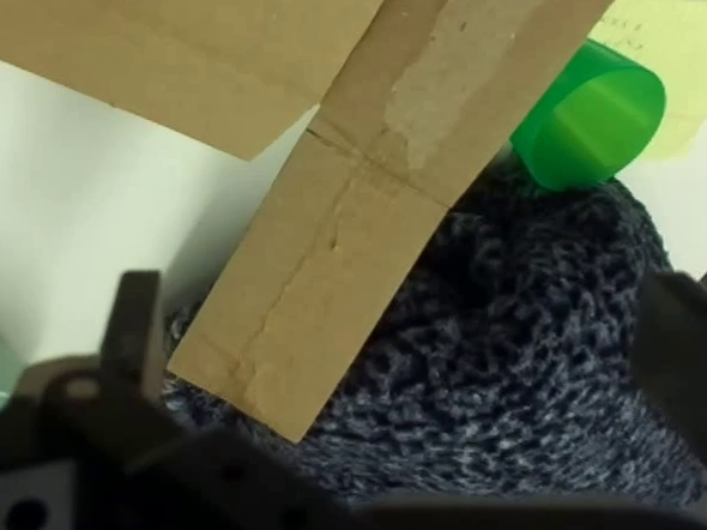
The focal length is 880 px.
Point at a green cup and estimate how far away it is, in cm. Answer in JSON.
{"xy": [592, 115], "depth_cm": 47.0}
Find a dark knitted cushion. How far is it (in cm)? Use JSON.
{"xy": [473, 355], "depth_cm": 43.4}
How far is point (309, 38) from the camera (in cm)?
28.7
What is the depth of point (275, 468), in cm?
9.3
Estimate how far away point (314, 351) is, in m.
0.319
